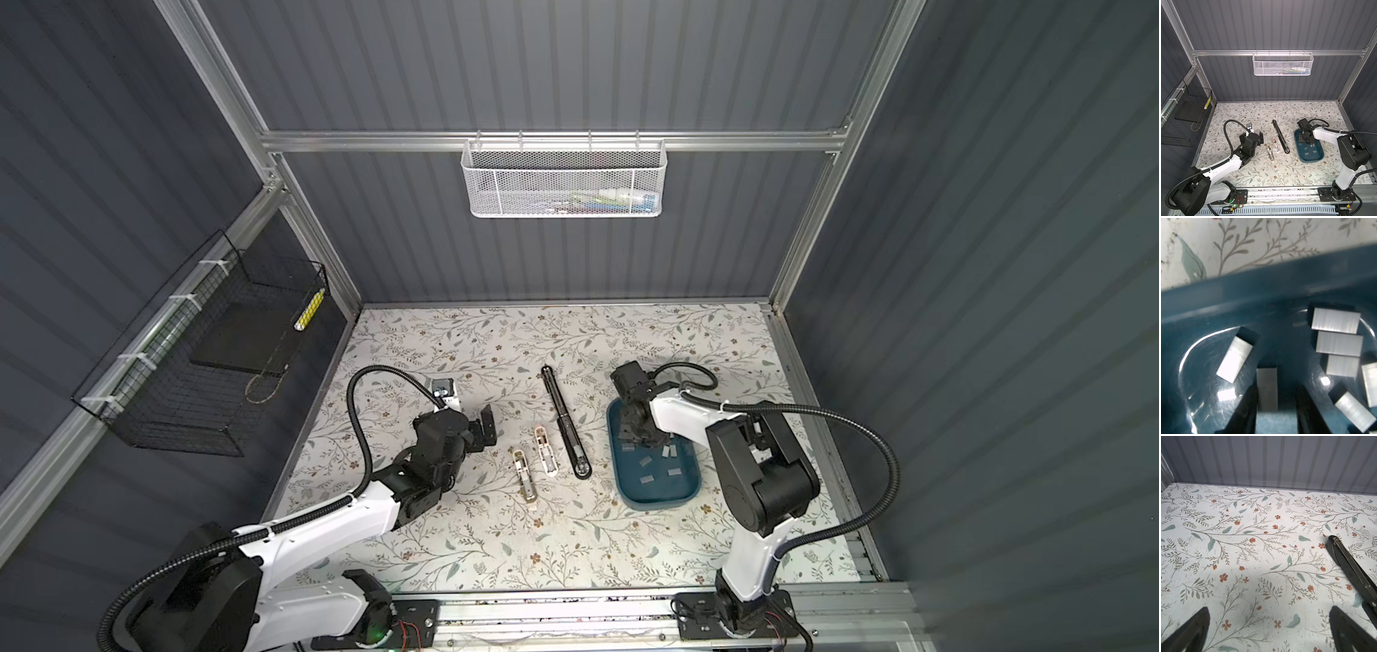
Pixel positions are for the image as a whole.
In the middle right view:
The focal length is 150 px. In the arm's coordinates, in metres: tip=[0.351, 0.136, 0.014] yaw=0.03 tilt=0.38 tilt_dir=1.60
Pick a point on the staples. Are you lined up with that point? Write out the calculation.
Staples: pixel (1267, 388)
Where the gripper would land: (1276, 393)
Error right in the image ~ -0.006 m
Error up in the image ~ 0.003 m
Image right, in the arm's axes = (cos(yaw), sin(yaw)) = (cos(0.03), sin(0.03)) = (1.000, 0.030)
Image up, in the arm's axes = (-sin(yaw), cos(yaw)) = (-0.030, 1.000)
Move = error right * image right + error up * image up = -0.006 * (1.000, 0.030) + 0.003 * (-0.030, 1.000) = (-0.006, 0.003) m
New position = tip + move = (0.351, 0.136) + (-0.006, 0.003) = (0.345, 0.139) m
Distance to move = sqrt((-0.006)**2 + 0.003**2) = 0.007 m
Lined up (within 0.02 m)? 0.007 < 0.02, so yes
